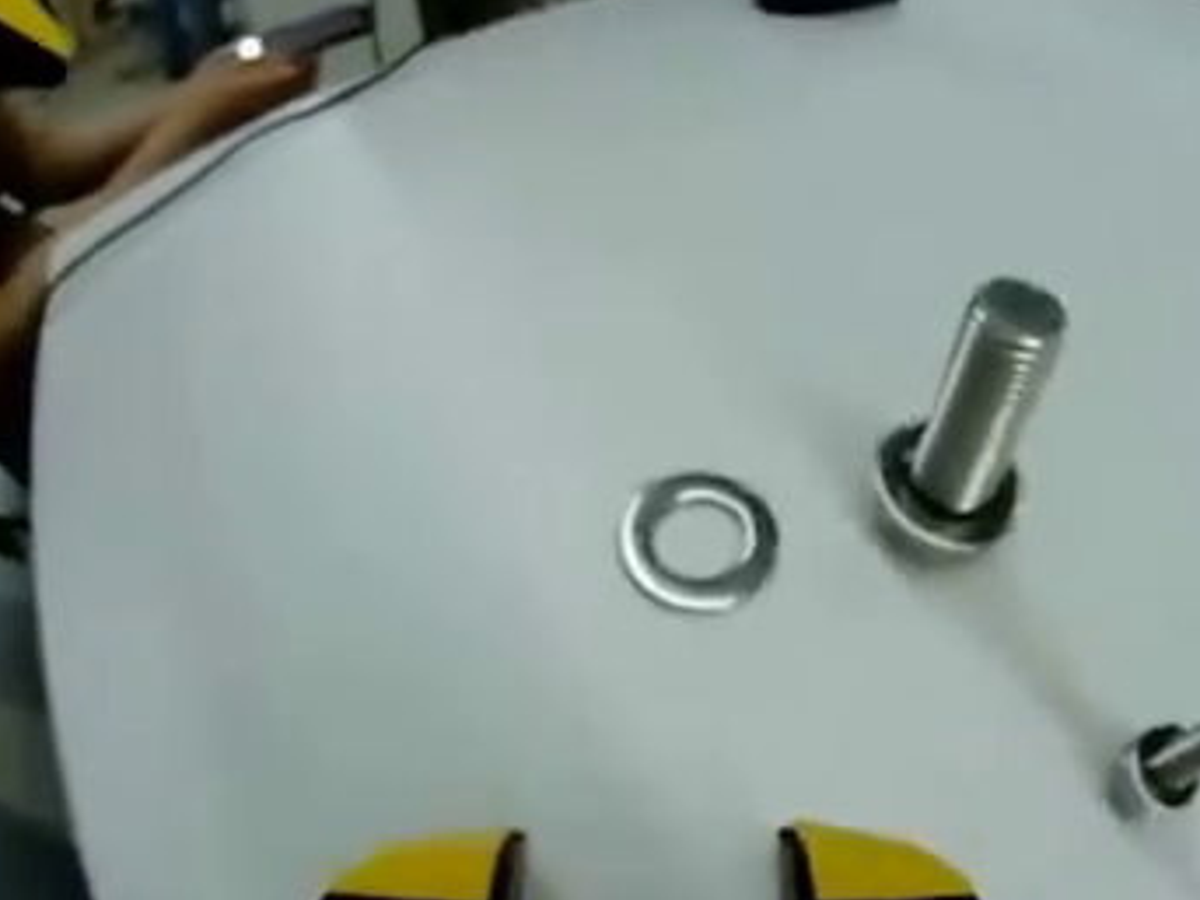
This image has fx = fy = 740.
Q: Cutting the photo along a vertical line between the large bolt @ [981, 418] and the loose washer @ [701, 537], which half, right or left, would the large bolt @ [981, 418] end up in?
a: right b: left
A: a
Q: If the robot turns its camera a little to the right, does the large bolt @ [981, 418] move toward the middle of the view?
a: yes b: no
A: a
